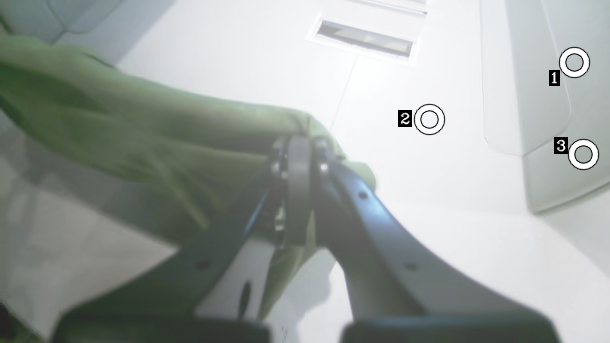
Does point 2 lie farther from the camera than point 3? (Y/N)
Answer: Y
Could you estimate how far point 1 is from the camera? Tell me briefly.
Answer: Looks like 0.394 m.
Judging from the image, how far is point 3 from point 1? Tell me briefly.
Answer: Looks like 0.164 m.
